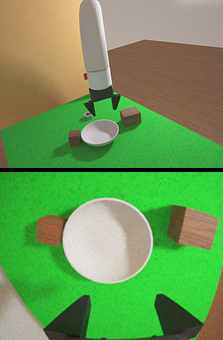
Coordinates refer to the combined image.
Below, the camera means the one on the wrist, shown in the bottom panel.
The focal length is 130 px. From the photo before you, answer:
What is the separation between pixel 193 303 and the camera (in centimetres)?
30.0

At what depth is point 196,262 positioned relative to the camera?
0.802 ft

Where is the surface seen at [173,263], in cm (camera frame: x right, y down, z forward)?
(13.0, 1.6, 24.9)

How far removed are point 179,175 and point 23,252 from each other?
14.34 inches

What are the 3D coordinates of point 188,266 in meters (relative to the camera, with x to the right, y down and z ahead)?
(0.173, 0.023, 0.250)

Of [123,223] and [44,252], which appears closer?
[123,223]

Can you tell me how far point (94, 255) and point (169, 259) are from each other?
5.97 inches

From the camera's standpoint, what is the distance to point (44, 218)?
0.183 metres

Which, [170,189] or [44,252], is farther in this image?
[44,252]

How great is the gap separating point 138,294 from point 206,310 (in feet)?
0.884

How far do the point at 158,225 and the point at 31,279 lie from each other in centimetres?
32.6

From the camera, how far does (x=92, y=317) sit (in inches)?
13.03

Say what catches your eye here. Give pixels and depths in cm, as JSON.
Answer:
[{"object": "bowl", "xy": [107, 240], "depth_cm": 23.1}, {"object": "block", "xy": [51, 229], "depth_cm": 18.2}]

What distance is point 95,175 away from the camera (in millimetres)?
185

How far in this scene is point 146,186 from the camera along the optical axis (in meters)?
0.189

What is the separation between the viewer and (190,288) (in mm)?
276

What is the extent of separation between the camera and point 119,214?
0.205 metres
